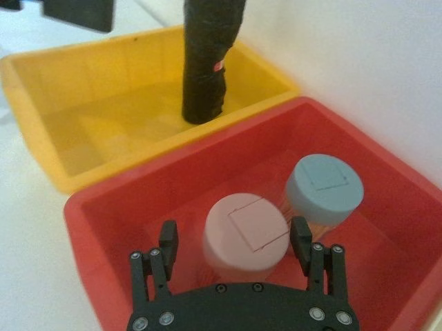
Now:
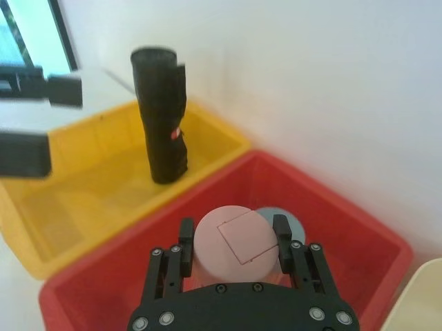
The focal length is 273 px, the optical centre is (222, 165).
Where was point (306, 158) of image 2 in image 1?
[358, 116]
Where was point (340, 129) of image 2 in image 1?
[410, 84]
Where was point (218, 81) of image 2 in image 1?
[271, 15]
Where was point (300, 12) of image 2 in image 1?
out of view
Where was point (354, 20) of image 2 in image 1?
out of view
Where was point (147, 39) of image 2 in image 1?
out of view
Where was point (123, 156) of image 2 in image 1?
[152, 86]
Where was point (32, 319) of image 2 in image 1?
[50, 235]
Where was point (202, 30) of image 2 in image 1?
out of view
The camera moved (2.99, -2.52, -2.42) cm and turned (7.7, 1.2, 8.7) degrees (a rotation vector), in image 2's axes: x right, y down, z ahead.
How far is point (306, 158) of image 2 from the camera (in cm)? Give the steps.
Same point in image 1: (358, 116)
Lens distortion: small
Corrected for the turn = (358, 116) rotated by (-7.7, -1.2, -8.7) degrees = (342, 134)
Shift in x = 342 - 306 = 36 px
Pixels from centre = 342 - 222 = 120 px
Depth = (focal length * move right - pixels from centre * move ahead) / shift = (273 * 2.99 - 120 * (-2.42)) / 36 = (816.27 - (-290.4)) / 36 = 1106.67 / 36 = 30.7 cm
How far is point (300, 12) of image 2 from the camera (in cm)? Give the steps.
Same point in image 1: out of view, so can't triangulate
Depth ≈ 24.2 cm
